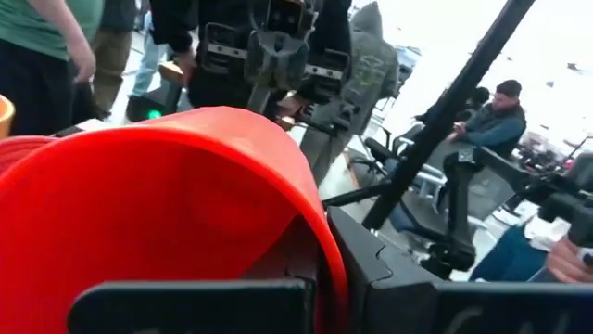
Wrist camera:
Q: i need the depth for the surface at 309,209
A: 2.7 in
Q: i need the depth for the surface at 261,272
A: 2.4 in
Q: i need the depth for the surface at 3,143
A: 9.5 in
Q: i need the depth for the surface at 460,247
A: 30.2 in
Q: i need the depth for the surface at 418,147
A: 25.3 in
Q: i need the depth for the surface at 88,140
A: 2.7 in
